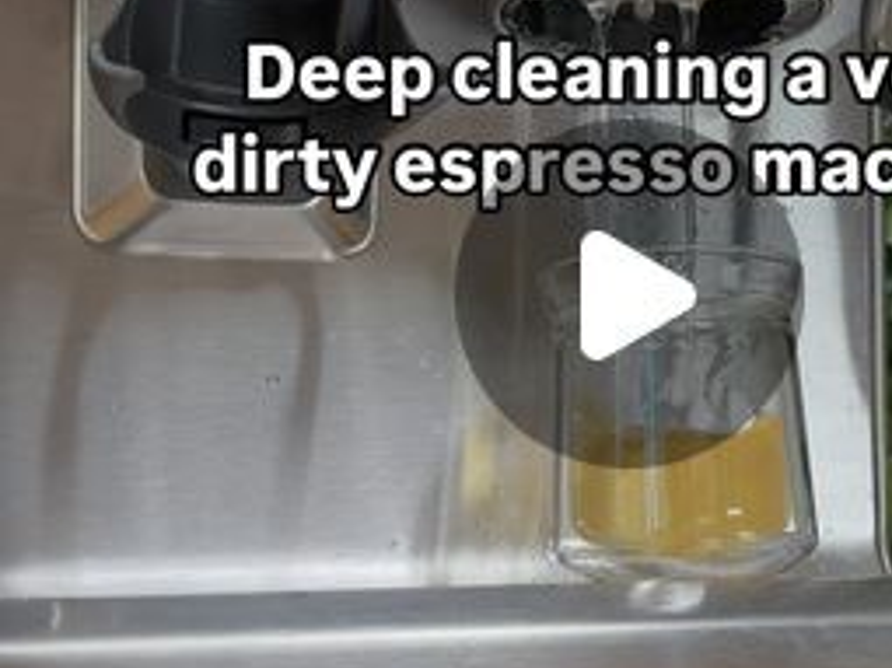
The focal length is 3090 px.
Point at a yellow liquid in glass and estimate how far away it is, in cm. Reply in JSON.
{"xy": [687, 494], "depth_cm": 79.0}
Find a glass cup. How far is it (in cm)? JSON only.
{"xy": [687, 431], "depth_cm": 79.2}
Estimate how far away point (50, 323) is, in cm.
79.7
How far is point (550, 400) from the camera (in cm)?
82.6
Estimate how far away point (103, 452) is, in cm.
79.5
